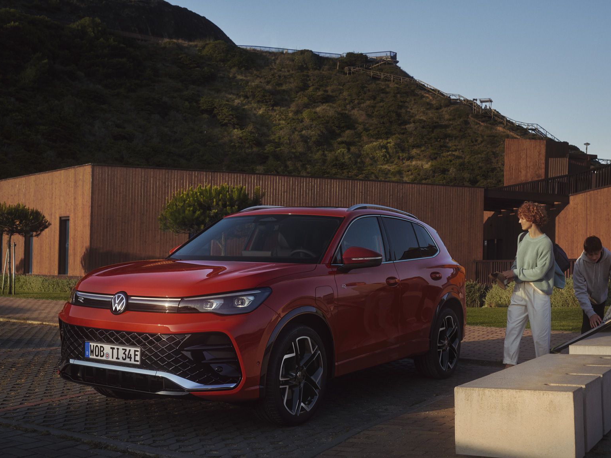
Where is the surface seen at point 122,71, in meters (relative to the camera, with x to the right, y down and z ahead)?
(-20.42, -17.62, 78.19)

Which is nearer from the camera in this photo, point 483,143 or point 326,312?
point 326,312

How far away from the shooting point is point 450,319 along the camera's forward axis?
26.1 ft

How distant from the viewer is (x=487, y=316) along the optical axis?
16184mm

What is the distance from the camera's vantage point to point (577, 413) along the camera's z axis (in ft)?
14.5

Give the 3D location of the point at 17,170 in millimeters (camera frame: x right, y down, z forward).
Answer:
(-22190, -4508, 54031)

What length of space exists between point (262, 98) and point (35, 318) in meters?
67.8

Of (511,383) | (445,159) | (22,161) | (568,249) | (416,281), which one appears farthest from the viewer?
(445,159)

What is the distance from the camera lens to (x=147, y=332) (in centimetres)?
502

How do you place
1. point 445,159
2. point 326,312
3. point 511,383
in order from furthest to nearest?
point 445,159 > point 326,312 > point 511,383

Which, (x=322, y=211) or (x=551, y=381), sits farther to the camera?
(x=322, y=211)

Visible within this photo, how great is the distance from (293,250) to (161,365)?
173cm

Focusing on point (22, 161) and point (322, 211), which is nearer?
point (322, 211)

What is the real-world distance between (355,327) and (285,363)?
997 millimetres

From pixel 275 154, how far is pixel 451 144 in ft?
66.7

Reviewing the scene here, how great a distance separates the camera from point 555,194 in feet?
120

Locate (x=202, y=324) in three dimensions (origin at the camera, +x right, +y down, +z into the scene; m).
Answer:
(-0.73, 0.67, 4.95)

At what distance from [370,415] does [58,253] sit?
85.2 ft

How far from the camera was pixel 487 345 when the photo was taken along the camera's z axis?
35.3 ft

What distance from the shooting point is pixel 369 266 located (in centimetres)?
637

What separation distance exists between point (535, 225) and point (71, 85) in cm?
7178

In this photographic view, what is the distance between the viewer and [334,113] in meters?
78.6

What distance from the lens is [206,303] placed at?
16.5ft
